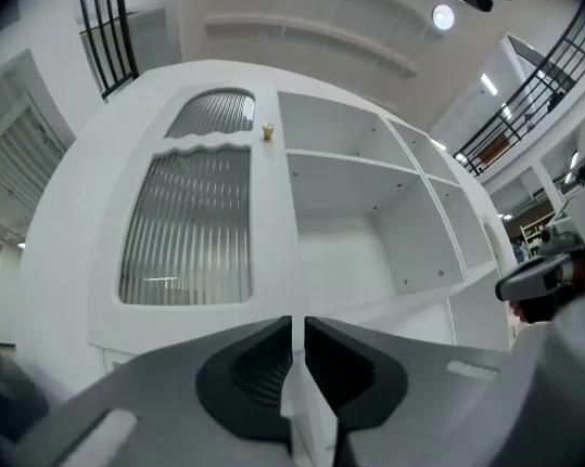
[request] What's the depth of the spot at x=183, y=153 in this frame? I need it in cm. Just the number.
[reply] 24.2
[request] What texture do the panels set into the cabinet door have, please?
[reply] The panels have a ribbed texture with vertical lines.
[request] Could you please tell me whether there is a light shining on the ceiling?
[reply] Yes, there is a bright round light on the ceiling.
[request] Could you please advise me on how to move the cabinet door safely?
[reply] Please hold it by its small knob and swing it slowly, taking care not to knock the panels.
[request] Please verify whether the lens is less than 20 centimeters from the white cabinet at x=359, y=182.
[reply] No.
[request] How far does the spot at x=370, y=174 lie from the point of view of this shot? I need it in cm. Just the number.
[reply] 37.4
